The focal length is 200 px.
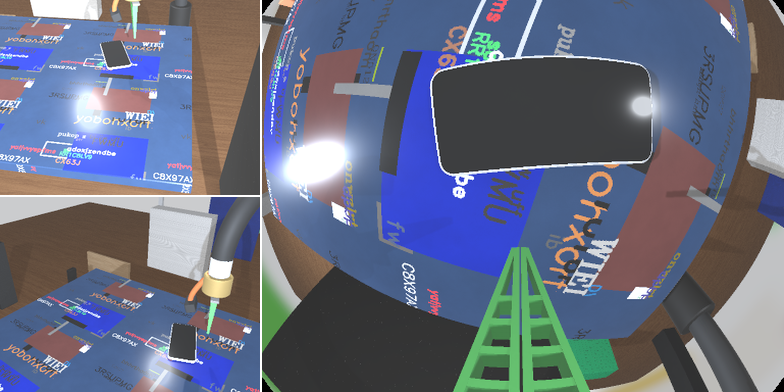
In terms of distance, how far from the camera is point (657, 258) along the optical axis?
0.172 meters

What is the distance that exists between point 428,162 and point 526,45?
0.112m

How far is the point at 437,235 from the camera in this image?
0.159m

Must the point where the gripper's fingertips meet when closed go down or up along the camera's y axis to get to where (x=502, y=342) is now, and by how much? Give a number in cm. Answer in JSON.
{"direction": "down", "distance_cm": 35.7}

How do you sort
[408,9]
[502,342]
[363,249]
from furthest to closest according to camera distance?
[502,342]
[363,249]
[408,9]

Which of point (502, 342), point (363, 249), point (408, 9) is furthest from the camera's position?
point (502, 342)

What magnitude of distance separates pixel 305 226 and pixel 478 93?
1.041 feet

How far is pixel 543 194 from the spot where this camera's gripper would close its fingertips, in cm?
7.0

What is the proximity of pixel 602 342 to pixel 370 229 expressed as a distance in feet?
6.650

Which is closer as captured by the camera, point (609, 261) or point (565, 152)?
point (565, 152)

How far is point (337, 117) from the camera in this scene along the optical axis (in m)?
0.118

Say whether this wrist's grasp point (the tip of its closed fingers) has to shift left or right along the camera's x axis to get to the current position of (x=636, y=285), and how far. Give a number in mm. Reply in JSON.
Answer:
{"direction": "right", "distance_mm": 132}

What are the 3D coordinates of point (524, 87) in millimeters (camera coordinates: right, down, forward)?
(1, -69, 113)

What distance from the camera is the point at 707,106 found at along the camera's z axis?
116mm

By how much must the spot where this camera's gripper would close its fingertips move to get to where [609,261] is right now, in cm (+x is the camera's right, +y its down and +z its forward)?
(8.5, 3.9, 8.7)

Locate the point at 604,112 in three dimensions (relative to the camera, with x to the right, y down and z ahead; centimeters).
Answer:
(5.6, -5.6, 11.8)

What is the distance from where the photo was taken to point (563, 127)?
12.2cm

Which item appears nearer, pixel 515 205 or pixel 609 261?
pixel 515 205

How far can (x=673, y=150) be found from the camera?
0.437 ft

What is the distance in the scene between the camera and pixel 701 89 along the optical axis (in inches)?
4.39

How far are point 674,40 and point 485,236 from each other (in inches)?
9.63

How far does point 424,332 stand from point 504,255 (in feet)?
1.365

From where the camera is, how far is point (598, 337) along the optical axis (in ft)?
0.730

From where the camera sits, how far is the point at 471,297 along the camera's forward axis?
185mm

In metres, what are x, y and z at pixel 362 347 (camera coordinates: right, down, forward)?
(-0.363, 0.342, 0.243)

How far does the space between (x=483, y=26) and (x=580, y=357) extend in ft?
6.288
